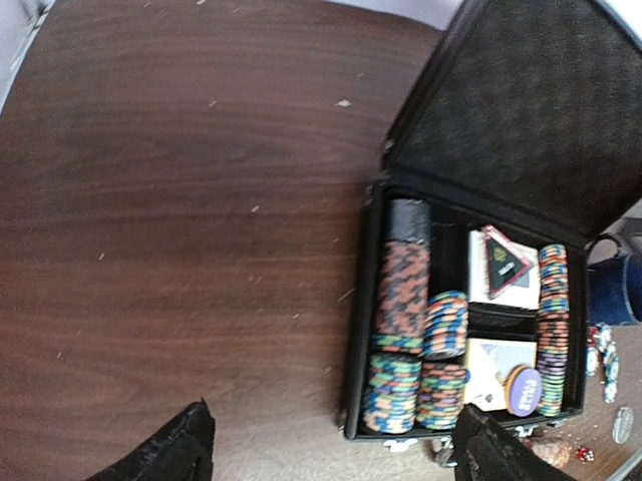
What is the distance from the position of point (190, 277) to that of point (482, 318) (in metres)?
0.259

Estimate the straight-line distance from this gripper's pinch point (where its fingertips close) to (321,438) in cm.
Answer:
17.5

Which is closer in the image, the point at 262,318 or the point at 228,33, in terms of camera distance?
the point at 262,318

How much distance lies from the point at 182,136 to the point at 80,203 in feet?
0.340

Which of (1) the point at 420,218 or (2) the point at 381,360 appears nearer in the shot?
(2) the point at 381,360

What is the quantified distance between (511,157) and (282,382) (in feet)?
0.868

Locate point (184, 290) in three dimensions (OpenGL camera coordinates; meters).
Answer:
(-0.109, -0.030, -0.235)

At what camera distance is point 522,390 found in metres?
0.260

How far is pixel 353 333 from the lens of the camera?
252 mm

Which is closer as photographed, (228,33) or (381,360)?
(381,360)

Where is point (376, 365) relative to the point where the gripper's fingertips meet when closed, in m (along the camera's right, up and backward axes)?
(0.032, -0.029, -0.137)

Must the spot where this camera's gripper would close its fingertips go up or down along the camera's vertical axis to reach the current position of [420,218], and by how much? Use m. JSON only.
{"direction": "up", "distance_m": 0.077}

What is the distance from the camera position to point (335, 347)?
0.259 m

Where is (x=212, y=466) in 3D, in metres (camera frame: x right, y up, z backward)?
(-0.038, -0.070, -0.090)

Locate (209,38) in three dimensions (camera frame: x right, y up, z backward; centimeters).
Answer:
(-12.5, 21.9, -28.7)

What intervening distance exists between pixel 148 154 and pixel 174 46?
12.9 centimetres

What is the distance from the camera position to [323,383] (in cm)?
25.0

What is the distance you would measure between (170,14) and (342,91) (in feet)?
0.710

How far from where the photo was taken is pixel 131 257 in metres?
0.228

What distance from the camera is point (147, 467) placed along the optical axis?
0.056m

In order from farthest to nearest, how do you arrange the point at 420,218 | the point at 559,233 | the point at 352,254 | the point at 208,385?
the point at 559,233 → the point at 352,254 → the point at 420,218 → the point at 208,385

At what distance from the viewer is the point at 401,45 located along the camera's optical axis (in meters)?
0.360

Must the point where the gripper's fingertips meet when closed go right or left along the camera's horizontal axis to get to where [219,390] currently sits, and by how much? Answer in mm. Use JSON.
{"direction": "left", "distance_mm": 83}

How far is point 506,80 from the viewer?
19.8 centimetres

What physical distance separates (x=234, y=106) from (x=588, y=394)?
21.61 inches

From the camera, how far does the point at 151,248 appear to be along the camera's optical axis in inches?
9.21

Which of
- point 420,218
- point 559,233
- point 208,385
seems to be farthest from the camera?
point 559,233
